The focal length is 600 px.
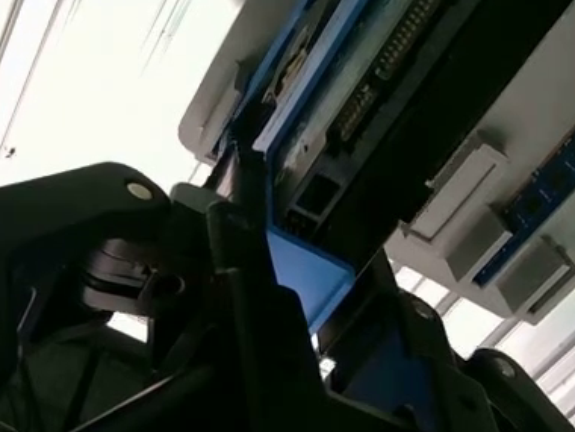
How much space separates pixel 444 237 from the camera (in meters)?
0.298

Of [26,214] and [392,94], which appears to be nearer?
[26,214]

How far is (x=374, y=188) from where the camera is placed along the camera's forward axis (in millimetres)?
120

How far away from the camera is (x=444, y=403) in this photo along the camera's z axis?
3.58 inches

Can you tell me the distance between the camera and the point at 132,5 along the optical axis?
25.9 cm

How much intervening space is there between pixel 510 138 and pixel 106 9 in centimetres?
19.0

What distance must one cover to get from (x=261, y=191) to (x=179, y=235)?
25 mm

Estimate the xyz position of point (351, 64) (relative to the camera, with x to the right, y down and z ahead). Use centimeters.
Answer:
(1.3, -3.2, 12.9)

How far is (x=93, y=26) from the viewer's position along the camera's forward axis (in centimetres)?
26.3

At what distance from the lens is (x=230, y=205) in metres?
0.118

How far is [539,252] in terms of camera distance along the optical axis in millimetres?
308

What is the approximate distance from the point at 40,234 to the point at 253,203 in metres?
0.048

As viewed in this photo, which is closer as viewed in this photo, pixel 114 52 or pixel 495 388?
pixel 495 388

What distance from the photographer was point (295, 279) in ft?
0.403

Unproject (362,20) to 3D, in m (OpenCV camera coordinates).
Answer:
(0.016, -0.042, 0.134)

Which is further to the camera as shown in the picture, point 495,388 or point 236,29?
point 236,29

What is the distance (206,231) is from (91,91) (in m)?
0.190

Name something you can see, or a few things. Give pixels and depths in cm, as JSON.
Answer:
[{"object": "disk", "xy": [425, 53], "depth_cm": 11.3}]
